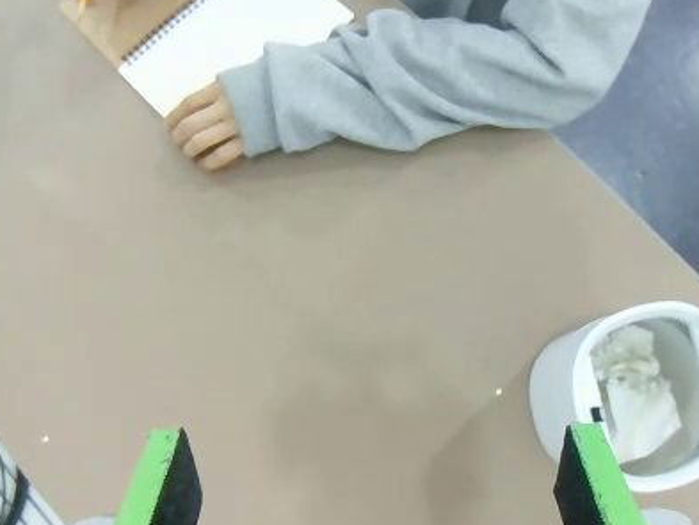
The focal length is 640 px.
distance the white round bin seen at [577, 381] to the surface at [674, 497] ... 9 inches.
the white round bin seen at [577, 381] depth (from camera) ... 16 inches.
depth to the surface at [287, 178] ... 24 inches.
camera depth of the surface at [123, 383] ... 22 inches.
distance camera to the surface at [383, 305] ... 22 inches.
